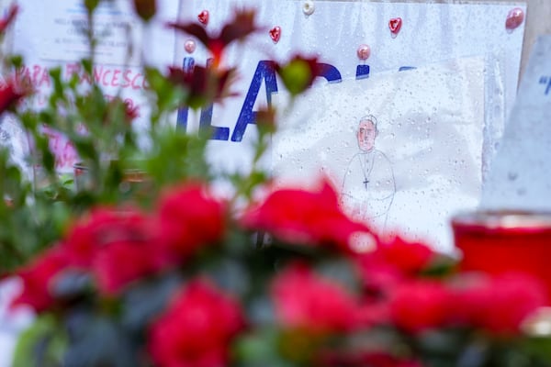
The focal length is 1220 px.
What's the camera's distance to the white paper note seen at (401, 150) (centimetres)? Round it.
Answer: 129 cm
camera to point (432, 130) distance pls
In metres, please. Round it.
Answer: 1.27 m
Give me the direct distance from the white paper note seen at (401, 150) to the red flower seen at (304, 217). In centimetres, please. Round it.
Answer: 60 cm
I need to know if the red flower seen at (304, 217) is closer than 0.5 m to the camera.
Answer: No
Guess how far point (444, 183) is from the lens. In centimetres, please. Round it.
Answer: 126 cm
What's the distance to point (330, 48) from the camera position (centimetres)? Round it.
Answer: 133 cm
